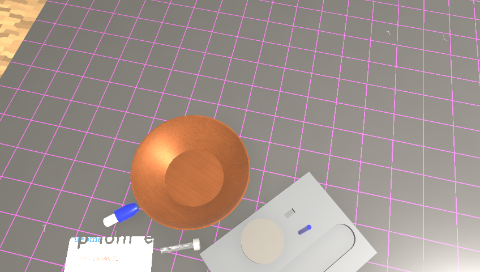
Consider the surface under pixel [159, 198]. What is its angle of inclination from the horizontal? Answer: 47°
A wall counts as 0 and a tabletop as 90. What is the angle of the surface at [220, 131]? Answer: 37°
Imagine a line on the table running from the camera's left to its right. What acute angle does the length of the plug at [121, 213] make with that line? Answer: 29°
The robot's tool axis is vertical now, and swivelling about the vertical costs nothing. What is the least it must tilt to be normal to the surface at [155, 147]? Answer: 50°
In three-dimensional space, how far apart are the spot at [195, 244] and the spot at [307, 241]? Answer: 113 mm
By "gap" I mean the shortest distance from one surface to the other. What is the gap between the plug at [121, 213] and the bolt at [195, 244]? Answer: 45 mm
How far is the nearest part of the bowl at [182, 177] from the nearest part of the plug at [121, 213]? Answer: 18 mm
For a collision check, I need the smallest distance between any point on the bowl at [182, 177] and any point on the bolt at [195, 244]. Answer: 19 mm
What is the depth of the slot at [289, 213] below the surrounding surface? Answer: 4 mm
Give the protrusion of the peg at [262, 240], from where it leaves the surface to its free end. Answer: 7 mm
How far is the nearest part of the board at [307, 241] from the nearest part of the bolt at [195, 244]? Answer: 3 mm
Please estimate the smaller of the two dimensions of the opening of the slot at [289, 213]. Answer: 5 mm
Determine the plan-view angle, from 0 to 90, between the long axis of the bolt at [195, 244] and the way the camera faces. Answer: 78°
